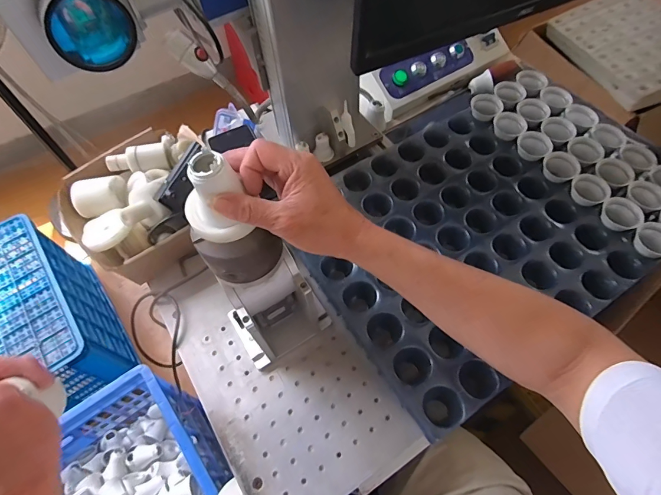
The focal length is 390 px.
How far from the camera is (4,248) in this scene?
125.6cm

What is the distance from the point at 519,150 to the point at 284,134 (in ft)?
1.26

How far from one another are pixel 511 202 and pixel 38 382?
1.972 feet

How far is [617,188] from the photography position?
22.28 inches

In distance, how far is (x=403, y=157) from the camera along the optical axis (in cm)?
62.4

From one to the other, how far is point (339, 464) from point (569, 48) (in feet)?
6.14

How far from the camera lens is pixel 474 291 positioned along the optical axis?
0.34 m

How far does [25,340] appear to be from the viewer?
1.08 meters

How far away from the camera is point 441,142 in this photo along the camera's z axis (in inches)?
25.16

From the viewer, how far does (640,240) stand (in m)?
0.53

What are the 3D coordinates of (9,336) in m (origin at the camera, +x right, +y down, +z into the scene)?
(-0.886, 0.247, 1.094)

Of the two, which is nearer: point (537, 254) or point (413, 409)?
point (413, 409)

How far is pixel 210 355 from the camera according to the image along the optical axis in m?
0.54

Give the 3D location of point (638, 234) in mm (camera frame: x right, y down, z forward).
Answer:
(428, -18, 527)

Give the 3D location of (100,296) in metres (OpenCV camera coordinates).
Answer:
(-0.843, 0.179, 1.446)

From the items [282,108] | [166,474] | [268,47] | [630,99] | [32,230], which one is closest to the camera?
[268,47]

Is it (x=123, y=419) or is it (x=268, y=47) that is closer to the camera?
(x=268, y=47)

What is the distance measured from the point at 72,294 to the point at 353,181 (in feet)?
3.60

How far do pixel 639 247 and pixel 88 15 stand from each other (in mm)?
793

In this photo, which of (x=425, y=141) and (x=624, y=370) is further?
(x=425, y=141)

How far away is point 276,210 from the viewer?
310 millimetres

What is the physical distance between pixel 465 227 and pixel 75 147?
1.61 m

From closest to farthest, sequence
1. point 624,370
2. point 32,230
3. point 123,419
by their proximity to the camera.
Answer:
point 624,370 < point 123,419 < point 32,230
